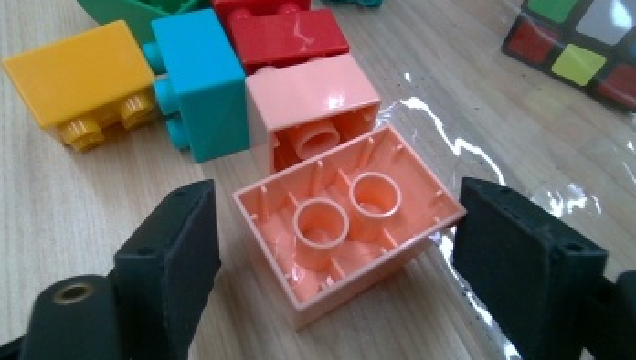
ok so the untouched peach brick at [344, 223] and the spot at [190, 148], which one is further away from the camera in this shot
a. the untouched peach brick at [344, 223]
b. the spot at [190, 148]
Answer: b
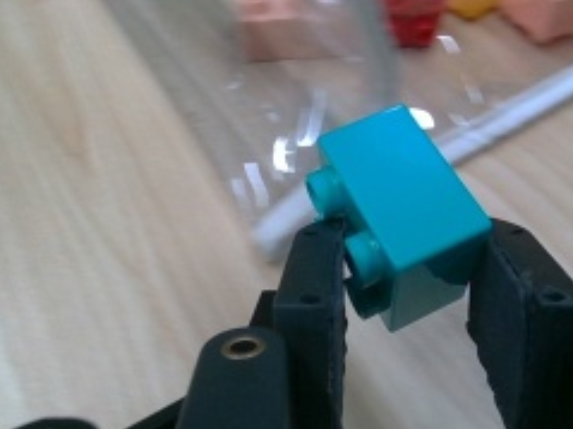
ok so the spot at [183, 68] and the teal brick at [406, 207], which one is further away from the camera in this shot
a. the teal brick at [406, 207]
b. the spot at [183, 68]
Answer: b
